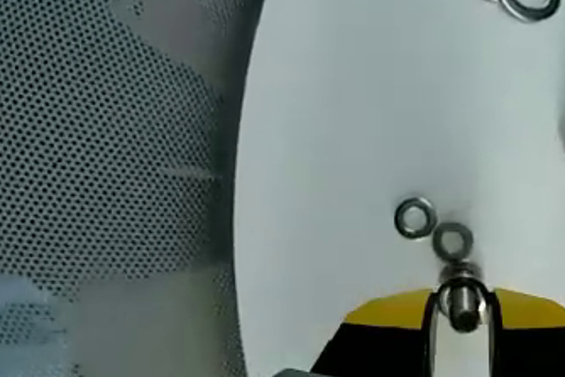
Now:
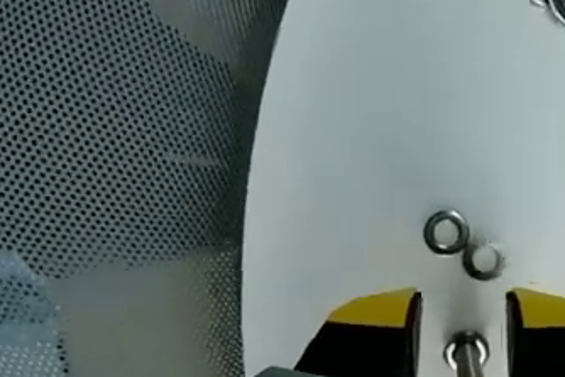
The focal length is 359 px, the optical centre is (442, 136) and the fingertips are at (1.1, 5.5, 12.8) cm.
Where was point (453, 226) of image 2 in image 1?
[421, 212]
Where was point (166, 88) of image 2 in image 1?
[153, 104]
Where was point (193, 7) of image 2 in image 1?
[172, 26]
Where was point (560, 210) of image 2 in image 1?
[521, 191]
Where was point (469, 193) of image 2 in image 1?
[436, 181]
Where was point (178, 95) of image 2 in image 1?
[165, 111]
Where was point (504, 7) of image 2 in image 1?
[459, 5]
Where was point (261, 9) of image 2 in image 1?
[236, 24]
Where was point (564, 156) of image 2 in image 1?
[521, 140]
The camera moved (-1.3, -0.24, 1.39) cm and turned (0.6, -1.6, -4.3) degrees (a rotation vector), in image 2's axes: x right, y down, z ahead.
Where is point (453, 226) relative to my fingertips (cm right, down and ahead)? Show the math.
Same point in image 1: (421, 212)
Lens distortion: small
With the camera's turn undone = (421, 212) rotated by (-0.6, 1.6, 4.3) degrees = (425, 214)
Shift in x = 425 − 453 = -28 px
Pixels from centre = 425 − 442 = -17 px
Depth = (focal length × move right − pixels from centre × move ahead) ÷ shift = (359 × (-1.3) − (-17) × 1.39) ÷ (-28) = (-466.7 − (-23.63)) ÷ (-28) = -443.07 ÷ (-28) = 15.8 cm
Right of the camera = (x − centre x) × depth ÷ focal length = (453 − 442) × 15.8 ÷ 359 = 0.5 cm
Down from the camera = (y − centre y) × depth ÷ focal length = (226 − 136) × 15.8 ÷ 359 = 4.0 cm
Offset = (right, down, depth) − fingertips = (0.5, 4.0, 15.8) − (1.1, 5.5, 12.8) = (-0.6, -1.5, 3.0) cm
Is that point where the fingertips would close? no
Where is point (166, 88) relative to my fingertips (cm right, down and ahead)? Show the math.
Same point in image 1: (153, 104)
Lens distortion: too large to triangulate
Estimated depth ≈ 14.0 cm
Right of the camera ≈ -14.0 cm
Down from the camera ≈ -2.4 cm
Offset = (right, down, depth) − fingertips = (-14.0, -2.4, 14.0) − (1.1, 5.5, 12.8) = (-15.1, -7.9, 1.2) cm
Is that point where the fingertips would close? no
